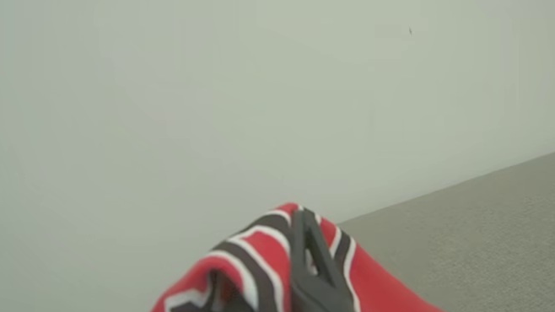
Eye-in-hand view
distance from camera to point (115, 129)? It's about 59.3 cm away.
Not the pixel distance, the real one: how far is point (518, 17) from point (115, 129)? Estimated: 63.6 cm.
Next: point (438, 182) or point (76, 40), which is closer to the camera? point (76, 40)
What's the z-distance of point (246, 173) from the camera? Depth: 64.8 cm.
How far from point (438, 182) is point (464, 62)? Around 19.5 cm, point to point.
